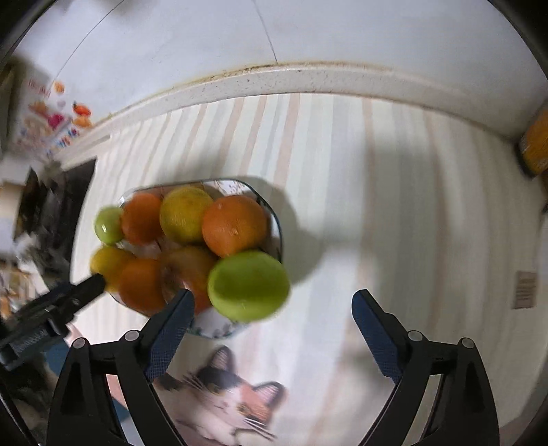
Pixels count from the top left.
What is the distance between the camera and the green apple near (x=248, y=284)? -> approx. 12.9 centimetres
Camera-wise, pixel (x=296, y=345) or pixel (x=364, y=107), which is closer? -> pixel (x=296, y=345)
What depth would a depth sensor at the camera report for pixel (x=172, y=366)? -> approx. 21.1 centimetres
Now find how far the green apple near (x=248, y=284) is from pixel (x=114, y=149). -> approx. 44.7 centimetres
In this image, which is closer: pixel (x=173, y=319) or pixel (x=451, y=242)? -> pixel (x=173, y=319)
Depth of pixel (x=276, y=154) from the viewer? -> approx. 23.0 centimetres
